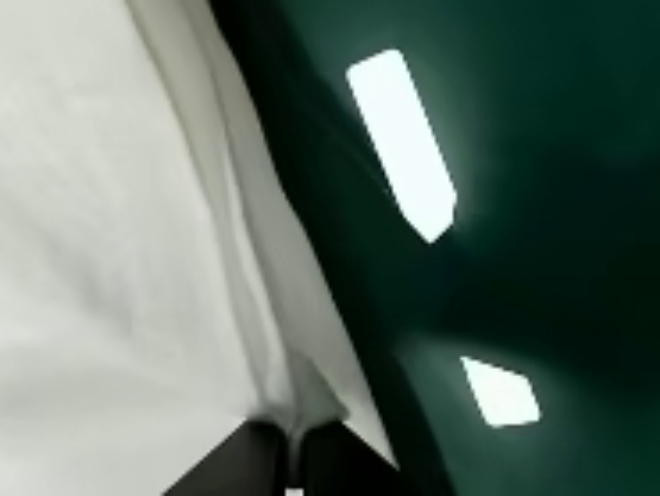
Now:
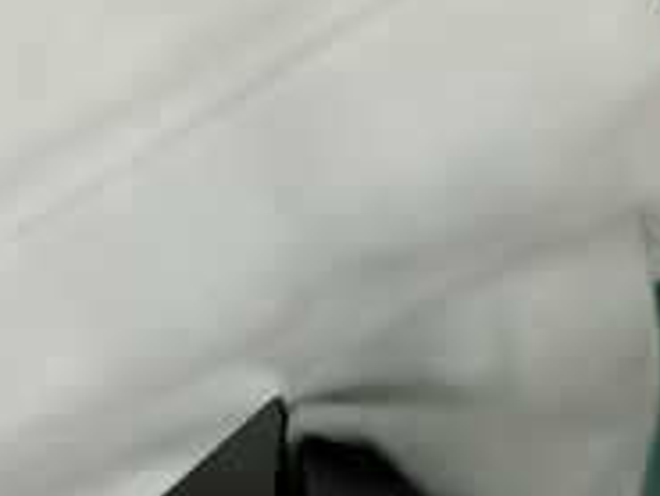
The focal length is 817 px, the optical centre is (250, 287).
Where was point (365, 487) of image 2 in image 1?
on the gripper
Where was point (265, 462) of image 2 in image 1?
on the gripper
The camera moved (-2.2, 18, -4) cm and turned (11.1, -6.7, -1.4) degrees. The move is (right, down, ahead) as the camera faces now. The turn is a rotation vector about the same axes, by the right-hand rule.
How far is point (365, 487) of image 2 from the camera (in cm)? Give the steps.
Match in image 1: it moves with the camera, so can't triangulate
Estimated depth: about 12.0 cm
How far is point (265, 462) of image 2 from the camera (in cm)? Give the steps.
Match in image 1: it moves with the camera, so can't triangulate
Estimated depth: about 13.3 cm
